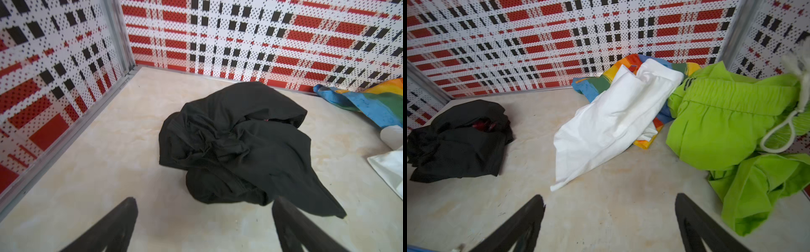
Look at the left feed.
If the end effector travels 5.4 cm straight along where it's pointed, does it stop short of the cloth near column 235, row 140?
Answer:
Yep.
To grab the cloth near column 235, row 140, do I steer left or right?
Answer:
Right.
